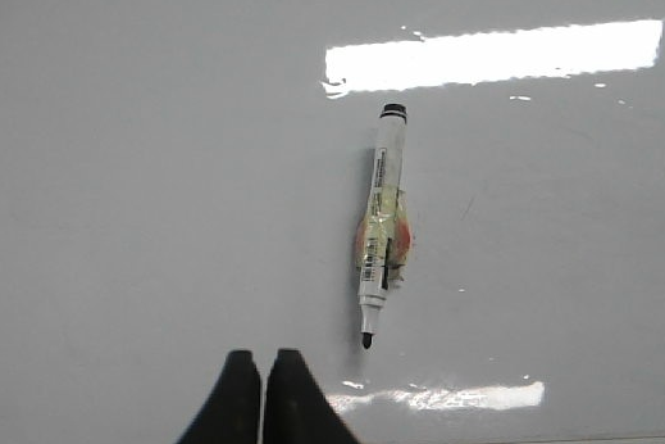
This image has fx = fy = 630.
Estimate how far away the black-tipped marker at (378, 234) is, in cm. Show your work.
Actual span: about 14.1 cm
Edge pixels: (367, 348), (391, 104)
Span in the image = sqrt((391 - 367)^2 + (348 - 104)^2) = 245 px
Depth = focal length * actual span / span in the image = 630 * 14.1 / 245 = 36.3 cm
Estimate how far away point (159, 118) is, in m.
0.391
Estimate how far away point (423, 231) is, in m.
0.360
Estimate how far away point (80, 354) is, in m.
0.338
